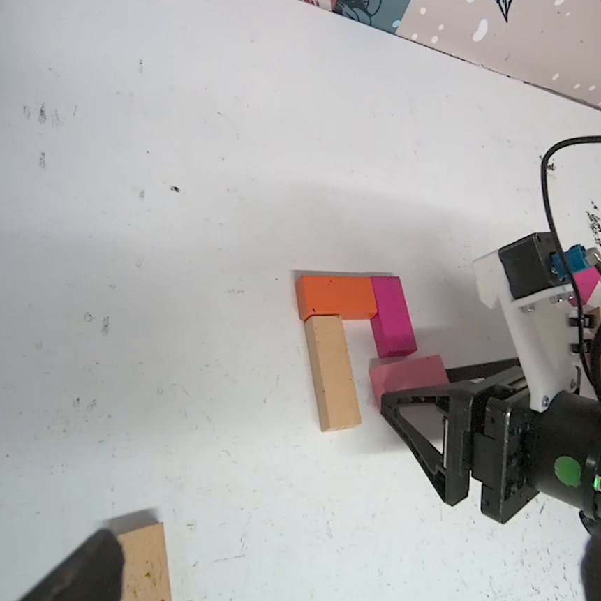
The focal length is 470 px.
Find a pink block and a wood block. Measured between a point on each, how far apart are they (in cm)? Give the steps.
Pink block: pixel (391, 327), depth ≈ 36.5 cm
Wood block: pixel (327, 341), depth ≈ 33.5 cm
Gap in the image plane ≈ 4.9 cm
Depth gap = 36.5 - 33.5 = 3.0 cm
Straight-line distance = √(gap in the image plane² + depth gap²) = √(4.9² + 3.0²) = 5.7 cm
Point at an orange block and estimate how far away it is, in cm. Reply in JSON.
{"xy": [327, 295], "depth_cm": 35.0}
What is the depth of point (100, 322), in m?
0.288
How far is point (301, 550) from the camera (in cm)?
28.4
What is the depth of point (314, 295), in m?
0.346
